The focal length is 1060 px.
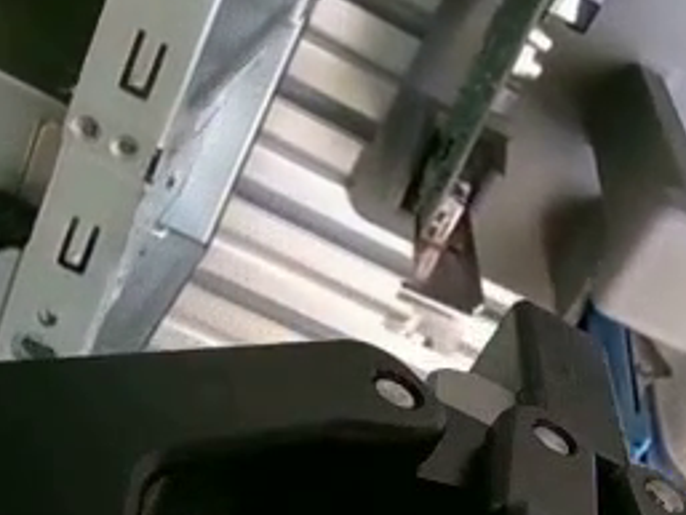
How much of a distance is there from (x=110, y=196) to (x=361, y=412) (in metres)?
0.11

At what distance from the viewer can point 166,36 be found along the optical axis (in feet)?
0.62

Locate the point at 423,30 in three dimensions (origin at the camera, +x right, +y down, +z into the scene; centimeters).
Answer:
(2.7, -7.3, 35.4)

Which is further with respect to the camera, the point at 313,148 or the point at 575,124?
the point at 313,148

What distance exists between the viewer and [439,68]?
351 mm

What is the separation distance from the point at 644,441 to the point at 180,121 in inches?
5.28

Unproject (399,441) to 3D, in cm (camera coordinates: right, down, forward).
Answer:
(0.6, 1.9, 10.5)

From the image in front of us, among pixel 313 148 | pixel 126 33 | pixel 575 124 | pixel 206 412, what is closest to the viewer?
pixel 206 412

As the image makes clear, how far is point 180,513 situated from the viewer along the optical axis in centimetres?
9.3

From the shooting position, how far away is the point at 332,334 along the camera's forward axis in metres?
0.40

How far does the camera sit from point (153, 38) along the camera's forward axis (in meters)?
0.19

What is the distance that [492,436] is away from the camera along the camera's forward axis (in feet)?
0.38

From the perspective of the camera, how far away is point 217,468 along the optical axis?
3.58 inches

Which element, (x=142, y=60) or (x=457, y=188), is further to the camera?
(x=457, y=188)

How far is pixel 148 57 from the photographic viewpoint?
0.19m

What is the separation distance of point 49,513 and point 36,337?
14.5 cm

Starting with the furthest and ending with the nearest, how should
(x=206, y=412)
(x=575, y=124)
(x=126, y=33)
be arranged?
(x=575, y=124), (x=126, y=33), (x=206, y=412)

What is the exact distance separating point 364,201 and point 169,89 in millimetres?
188

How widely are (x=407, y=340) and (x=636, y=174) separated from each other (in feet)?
0.49

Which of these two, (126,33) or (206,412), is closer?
(206,412)

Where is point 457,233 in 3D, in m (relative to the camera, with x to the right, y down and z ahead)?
(0.033, -0.007, 0.305)

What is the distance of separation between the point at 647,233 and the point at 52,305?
0.12 metres

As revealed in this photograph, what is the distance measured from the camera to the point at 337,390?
107 millimetres
